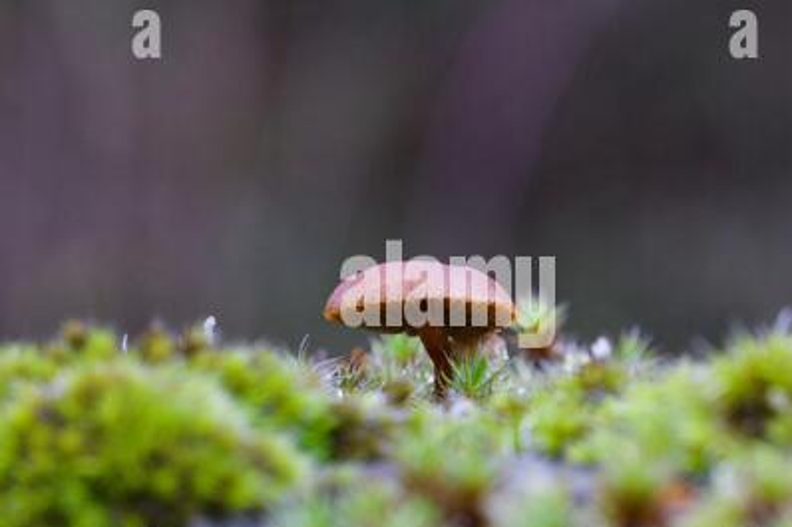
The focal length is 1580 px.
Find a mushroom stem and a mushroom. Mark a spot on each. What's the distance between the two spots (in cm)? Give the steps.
Mushroom stem: at (438, 356), depth ≈ 17.8 cm
Mushroom: at (426, 307), depth ≈ 17.3 cm
Offset across the image ≈ 0.6 cm
Depth offset = 17.8 - 17.3 = 0.5 cm
Total distance = √(offset across the image² + depth offset²) = √(0.6² + 0.5²) = 0.8 cm
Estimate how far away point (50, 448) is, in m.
0.126
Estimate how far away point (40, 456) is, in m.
0.126
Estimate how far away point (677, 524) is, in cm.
12.1
